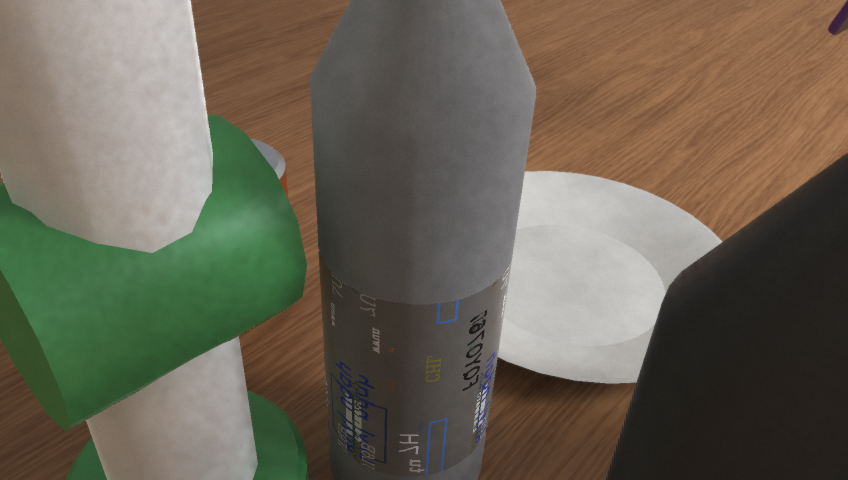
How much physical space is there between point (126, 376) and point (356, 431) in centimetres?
13.3

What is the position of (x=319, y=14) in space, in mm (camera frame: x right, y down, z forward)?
(-141, -305, 988)

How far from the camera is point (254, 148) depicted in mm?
282

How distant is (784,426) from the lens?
0.14 meters

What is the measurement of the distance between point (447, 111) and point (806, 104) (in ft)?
2.38

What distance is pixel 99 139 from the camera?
22.0 cm

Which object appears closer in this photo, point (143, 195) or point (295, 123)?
point (143, 195)

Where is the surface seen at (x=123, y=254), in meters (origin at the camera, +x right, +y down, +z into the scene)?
(-0.100, 0.005, 0.244)

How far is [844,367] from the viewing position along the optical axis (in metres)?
0.14

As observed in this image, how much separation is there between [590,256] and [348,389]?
292 mm

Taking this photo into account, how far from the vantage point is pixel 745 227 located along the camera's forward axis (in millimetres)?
175

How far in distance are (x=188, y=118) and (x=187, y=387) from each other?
11.3cm

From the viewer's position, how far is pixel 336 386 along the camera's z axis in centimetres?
35.2

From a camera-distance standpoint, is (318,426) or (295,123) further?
(295,123)

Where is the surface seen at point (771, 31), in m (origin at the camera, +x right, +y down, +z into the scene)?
(0.481, -0.289, 1.011)

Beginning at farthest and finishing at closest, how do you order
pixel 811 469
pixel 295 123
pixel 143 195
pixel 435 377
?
pixel 295 123
pixel 435 377
pixel 143 195
pixel 811 469

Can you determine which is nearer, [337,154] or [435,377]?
[337,154]

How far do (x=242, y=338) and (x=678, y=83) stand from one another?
0.61m

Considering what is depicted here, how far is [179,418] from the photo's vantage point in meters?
0.30

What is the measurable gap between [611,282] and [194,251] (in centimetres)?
36.9

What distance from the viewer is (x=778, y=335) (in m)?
0.15

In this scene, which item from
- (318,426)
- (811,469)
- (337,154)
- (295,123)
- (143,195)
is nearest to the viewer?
(811,469)

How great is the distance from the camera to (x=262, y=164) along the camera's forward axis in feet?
0.92
